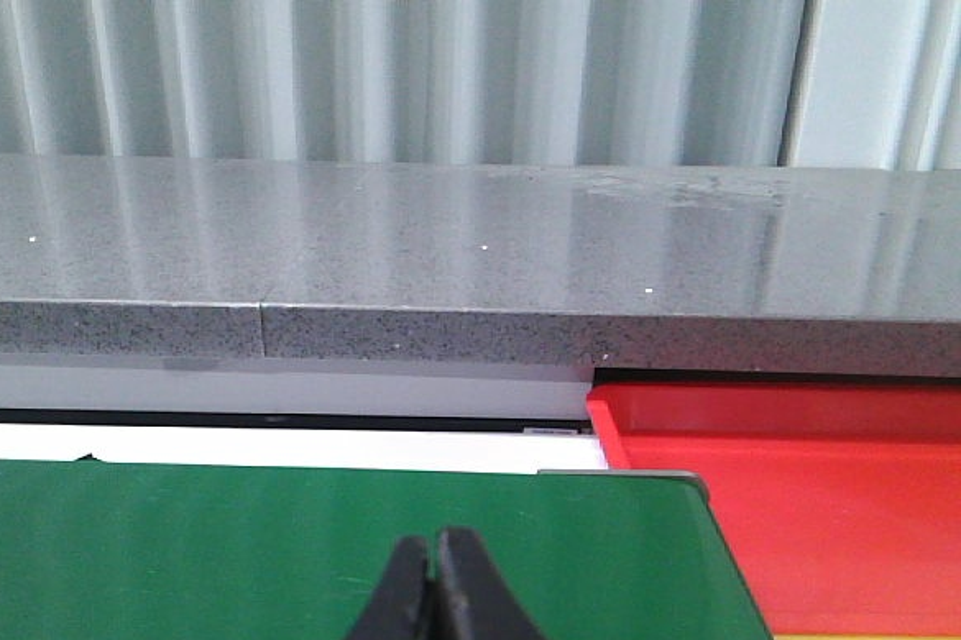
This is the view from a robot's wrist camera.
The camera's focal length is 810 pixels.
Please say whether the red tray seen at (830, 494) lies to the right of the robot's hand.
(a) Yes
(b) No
(a) Yes
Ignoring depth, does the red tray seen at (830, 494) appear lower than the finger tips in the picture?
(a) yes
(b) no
(b) no
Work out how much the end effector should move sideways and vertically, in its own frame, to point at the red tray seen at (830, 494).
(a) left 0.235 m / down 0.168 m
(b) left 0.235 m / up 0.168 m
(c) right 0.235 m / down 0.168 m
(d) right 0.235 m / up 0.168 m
(c) right 0.235 m / down 0.168 m
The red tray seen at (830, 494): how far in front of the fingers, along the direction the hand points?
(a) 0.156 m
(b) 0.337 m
(b) 0.337 m
